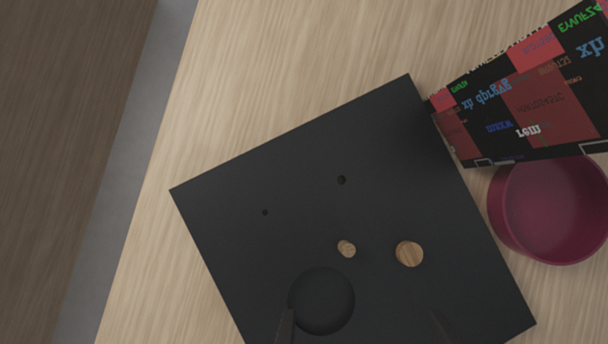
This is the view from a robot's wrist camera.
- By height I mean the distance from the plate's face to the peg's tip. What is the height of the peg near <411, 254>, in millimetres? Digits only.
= 9
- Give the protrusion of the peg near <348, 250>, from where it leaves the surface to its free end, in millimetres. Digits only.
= 16
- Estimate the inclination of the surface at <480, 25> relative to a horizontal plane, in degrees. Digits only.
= 0
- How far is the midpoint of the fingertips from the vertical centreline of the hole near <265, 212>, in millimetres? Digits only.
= 64
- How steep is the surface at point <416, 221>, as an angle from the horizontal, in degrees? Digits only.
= 0
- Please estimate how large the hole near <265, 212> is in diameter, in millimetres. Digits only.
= 4
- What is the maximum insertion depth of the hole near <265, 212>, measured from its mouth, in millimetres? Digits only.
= 7
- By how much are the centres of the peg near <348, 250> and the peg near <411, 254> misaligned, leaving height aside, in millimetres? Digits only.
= 48
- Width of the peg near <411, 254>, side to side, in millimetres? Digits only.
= 17
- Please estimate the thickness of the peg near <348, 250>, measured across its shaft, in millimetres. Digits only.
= 10
